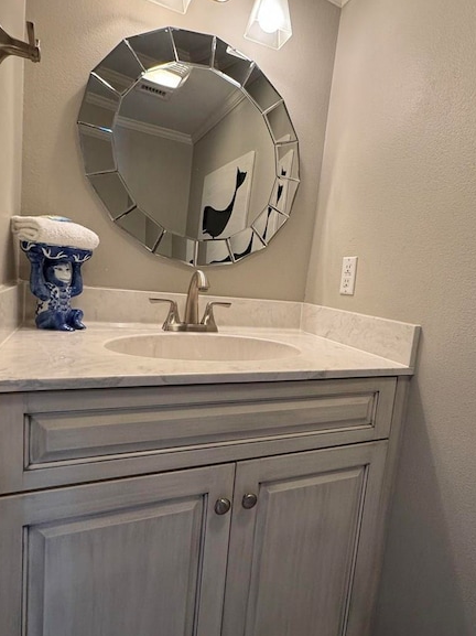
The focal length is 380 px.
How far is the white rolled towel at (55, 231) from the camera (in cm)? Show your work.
Edges: (11, 226), (99, 237)
Physical span ≈ 21.1 cm
Span in the image = sqrt((99 - 11)^2 + (237 - 226)^2) = 89 px
Distance = focal length * physical span / span in the image = 380 * 21.1 / 89 = 90.1 cm
